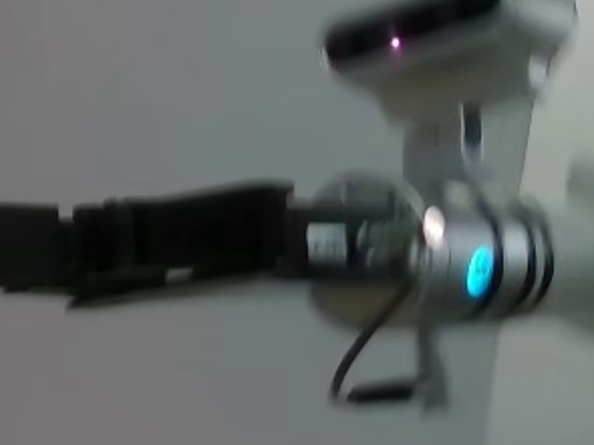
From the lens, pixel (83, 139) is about 81.6cm away.
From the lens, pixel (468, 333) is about 75.7cm away.
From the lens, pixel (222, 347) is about 78.1cm away.
